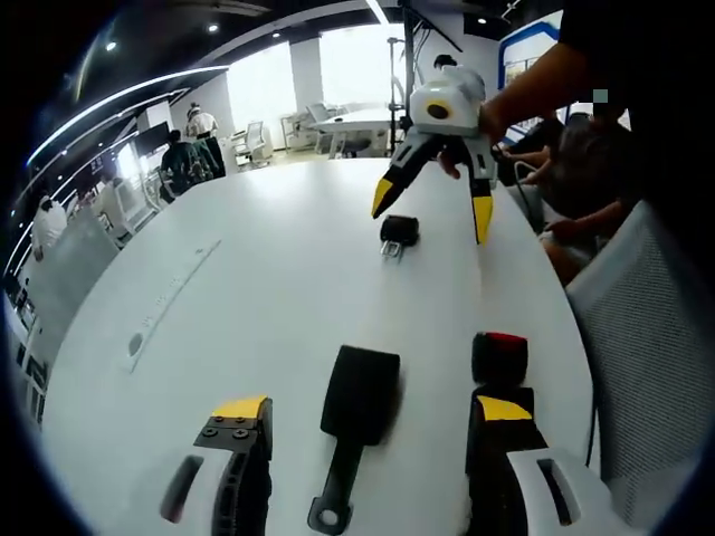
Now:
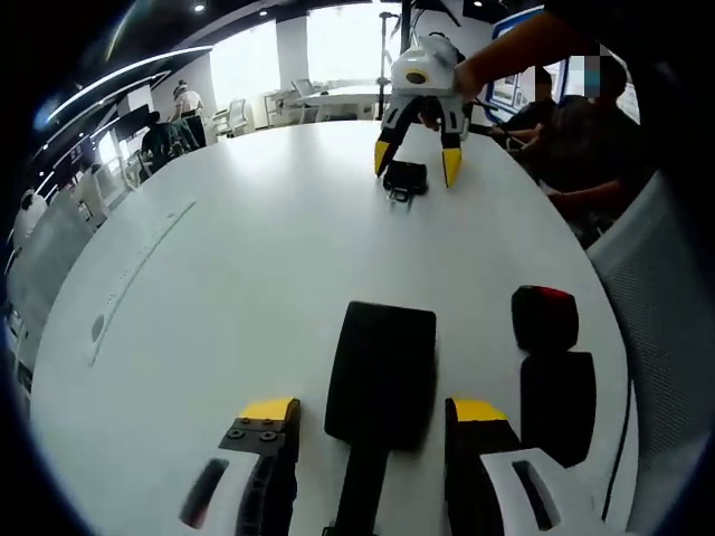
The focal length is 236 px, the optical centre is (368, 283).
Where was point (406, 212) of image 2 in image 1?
[397, 263]
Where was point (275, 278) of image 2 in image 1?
[291, 319]
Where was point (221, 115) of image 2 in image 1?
[239, 136]
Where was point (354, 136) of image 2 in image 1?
[362, 179]
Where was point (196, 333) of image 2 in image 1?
[229, 357]
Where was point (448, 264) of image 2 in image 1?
[425, 311]
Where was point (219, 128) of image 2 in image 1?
[237, 149]
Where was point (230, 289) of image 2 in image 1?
[256, 325]
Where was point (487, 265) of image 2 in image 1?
[459, 311]
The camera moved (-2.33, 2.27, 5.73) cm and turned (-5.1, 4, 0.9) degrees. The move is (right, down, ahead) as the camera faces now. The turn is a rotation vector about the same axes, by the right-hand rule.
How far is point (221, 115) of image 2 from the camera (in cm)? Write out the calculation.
In image 1: (239, 136)
Lens distortion: too large to triangulate
Depth ≈ 228.0 cm
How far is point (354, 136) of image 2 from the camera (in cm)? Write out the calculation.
In image 1: (362, 179)
Lens distortion: too large to triangulate
Depth ≈ 41.5 cm
